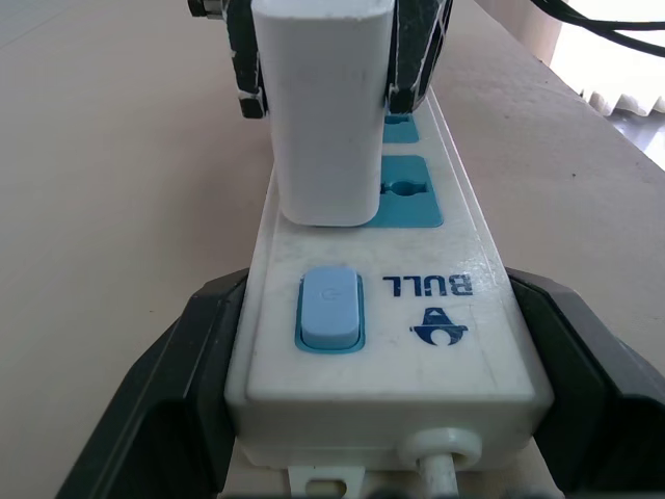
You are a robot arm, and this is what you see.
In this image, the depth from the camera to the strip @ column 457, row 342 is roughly 0.078m.
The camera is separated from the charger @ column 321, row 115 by 0.079m.
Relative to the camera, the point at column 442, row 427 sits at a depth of 0.075m.
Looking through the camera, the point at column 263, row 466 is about 0.093m away.
